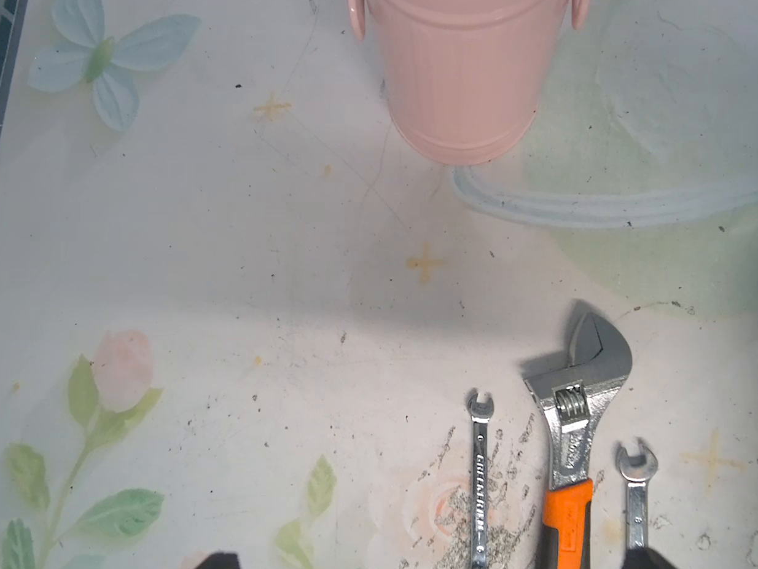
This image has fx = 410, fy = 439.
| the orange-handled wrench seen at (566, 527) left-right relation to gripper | Right. |
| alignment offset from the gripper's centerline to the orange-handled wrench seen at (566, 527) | Right 7.0 cm, then down 9.5 cm. |
